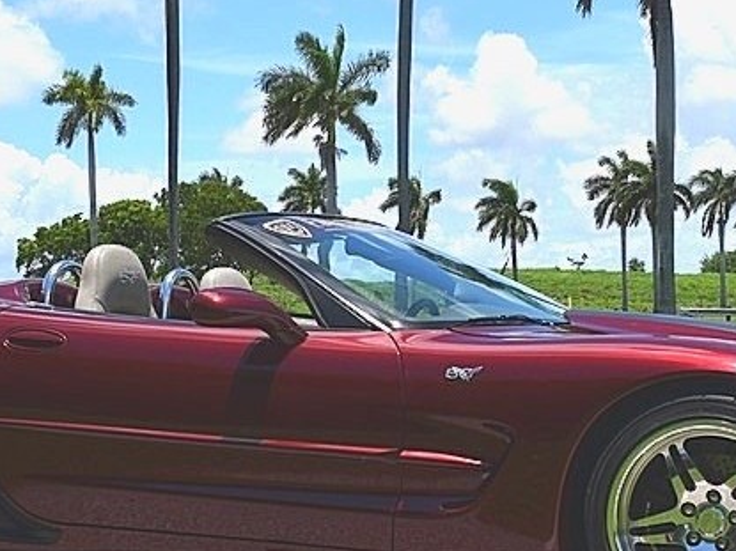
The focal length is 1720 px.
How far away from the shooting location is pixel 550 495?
5017 mm

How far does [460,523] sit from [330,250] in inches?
42.4

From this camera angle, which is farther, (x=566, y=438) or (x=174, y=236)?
(x=174, y=236)

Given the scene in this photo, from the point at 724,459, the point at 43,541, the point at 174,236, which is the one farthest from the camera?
the point at 174,236

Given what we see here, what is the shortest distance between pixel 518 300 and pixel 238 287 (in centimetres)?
98

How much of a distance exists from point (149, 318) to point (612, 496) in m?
1.75

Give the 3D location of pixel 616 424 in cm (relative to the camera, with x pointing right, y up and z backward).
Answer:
(72, -43, -501)

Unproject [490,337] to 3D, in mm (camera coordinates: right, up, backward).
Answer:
(377, -191, -5287)

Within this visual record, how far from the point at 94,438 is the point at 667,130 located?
125 ft

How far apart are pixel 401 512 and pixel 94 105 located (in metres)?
65.3

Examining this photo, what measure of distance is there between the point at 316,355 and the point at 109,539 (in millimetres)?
969

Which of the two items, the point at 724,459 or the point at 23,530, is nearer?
the point at 724,459

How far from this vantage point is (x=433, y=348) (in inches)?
206

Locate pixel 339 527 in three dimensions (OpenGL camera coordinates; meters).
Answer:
(-0.09, -0.76, -5.21)

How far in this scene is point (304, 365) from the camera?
5322 millimetres

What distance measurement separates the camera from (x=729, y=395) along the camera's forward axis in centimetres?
490

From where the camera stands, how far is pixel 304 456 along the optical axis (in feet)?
17.3

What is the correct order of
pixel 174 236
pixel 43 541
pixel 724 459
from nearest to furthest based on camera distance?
pixel 724 459
pixel 43 541
pixel 174 236

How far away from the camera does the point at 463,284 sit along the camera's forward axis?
5.83m

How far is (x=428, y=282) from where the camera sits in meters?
5.70

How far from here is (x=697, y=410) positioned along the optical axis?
4.89 metres

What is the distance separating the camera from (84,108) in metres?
69.2
